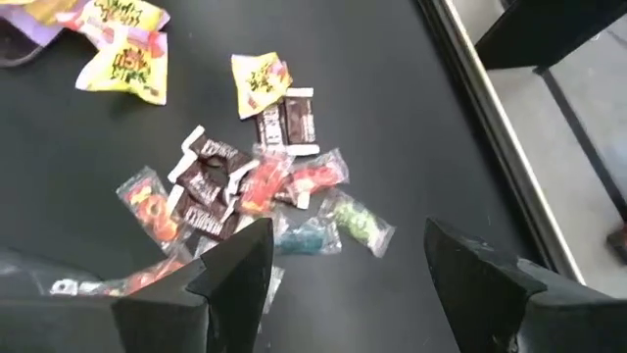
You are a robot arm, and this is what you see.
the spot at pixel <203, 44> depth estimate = 13.4 inches
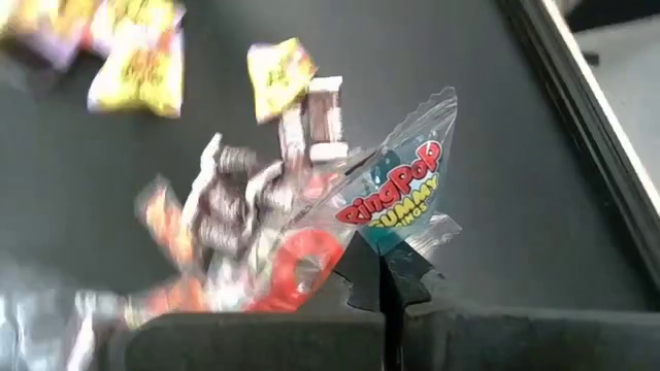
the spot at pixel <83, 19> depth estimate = 12.0 inches
